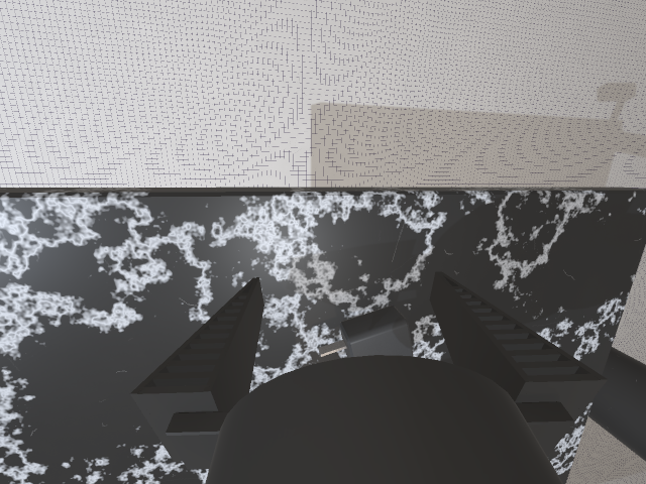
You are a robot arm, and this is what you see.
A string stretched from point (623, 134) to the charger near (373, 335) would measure 73.2 in.
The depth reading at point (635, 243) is 8.1 in.
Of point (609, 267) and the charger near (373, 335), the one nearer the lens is the charger near (373, 335).
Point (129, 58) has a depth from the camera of 34.2 in.
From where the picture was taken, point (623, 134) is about 51.6 in away.
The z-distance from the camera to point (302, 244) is 6.1 in.
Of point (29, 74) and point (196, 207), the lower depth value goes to point (196, 207).
